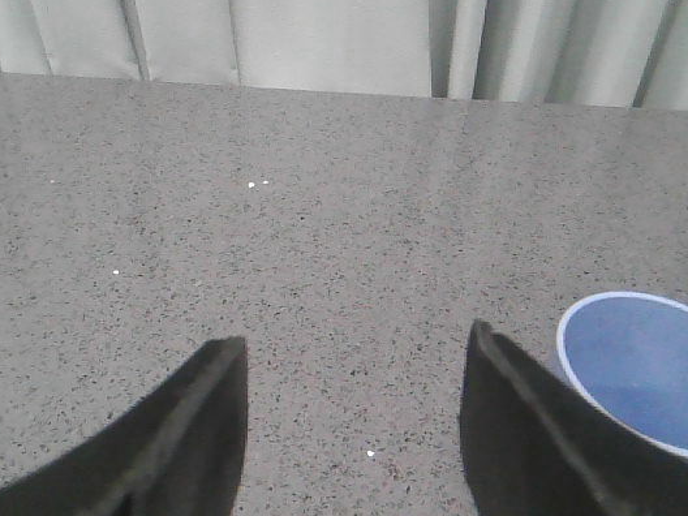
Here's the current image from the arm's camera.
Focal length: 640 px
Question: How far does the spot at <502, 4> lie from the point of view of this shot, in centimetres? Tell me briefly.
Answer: Around 62.0 cm.

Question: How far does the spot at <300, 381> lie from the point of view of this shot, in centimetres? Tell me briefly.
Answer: Around 35.1 cm.

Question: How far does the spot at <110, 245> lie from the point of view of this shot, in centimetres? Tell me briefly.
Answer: Around 42.8 cm.

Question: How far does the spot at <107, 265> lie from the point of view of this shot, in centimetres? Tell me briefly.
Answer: Around 41.3 cm.

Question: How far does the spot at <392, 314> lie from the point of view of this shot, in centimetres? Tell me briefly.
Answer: Around 39.5 cm.

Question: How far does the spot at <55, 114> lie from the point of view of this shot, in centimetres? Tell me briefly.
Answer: Around 56.0 cm.

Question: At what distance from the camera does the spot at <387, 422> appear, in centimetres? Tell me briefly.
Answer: Around 33.3 cm.

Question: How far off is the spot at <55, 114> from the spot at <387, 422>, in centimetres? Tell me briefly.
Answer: Around 41.3 cm.

